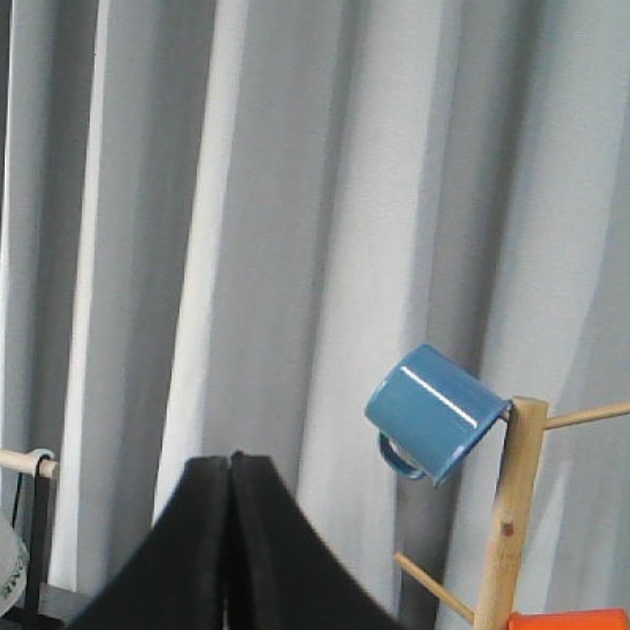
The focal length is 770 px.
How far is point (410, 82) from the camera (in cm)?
61.0
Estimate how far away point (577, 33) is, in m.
0.569
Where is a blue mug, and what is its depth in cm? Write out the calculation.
Pixel: (432, 410)
Edges: (386, 376), (469, 450)
Size in pixels = sqrt((469 - 386)**2 + (450 - 376)**2) = 111 px
Real size ~ 6.9 cm
Depth = focal length * real size / size in pixels = 770 * 6.9 / 111 = 47.9 cm
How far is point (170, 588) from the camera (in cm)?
7.7
